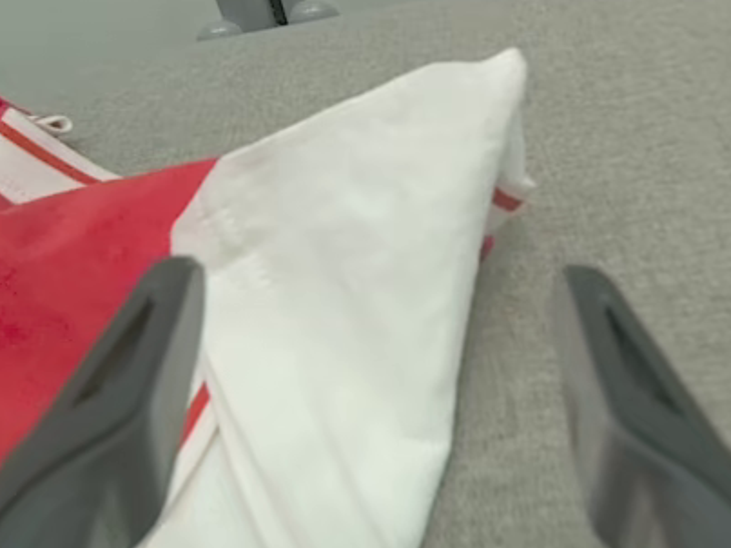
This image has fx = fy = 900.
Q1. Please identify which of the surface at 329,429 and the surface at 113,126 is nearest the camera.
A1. The surface at 329,429.

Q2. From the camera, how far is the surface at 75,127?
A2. 0.314 metres.

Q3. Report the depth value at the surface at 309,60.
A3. 0.319 metres.

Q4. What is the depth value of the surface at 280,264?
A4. 0.182 metres.

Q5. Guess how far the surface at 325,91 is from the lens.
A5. 0.293 metres.

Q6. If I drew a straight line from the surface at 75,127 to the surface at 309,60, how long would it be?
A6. 0.086 metres.

